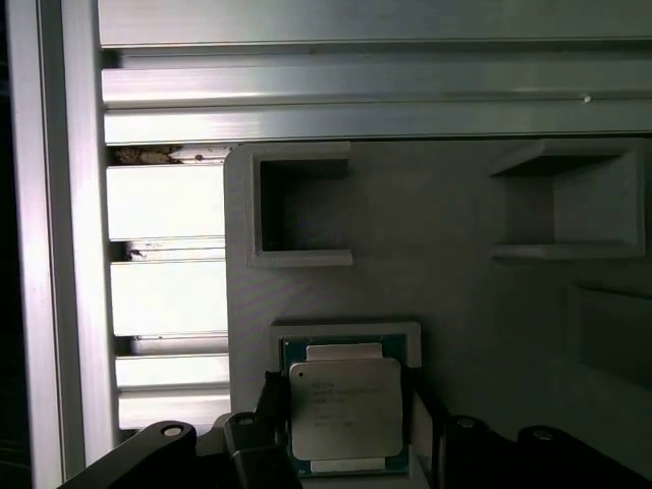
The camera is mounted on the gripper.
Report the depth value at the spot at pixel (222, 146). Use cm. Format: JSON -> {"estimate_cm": 16.9}
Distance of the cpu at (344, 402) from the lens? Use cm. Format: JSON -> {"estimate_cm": 15.1}
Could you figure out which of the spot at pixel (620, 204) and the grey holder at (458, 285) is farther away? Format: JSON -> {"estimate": "grey holder at (458, 285)"}
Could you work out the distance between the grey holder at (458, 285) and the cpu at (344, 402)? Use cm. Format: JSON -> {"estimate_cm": 6.5}
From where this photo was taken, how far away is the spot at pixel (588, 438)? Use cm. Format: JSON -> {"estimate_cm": 16.9}
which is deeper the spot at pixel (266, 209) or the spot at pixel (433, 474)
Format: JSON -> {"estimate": "spot at pixel (266, 209)"}
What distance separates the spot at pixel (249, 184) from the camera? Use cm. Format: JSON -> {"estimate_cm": 12.5}
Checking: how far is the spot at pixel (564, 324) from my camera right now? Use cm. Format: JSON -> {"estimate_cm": 16.6}
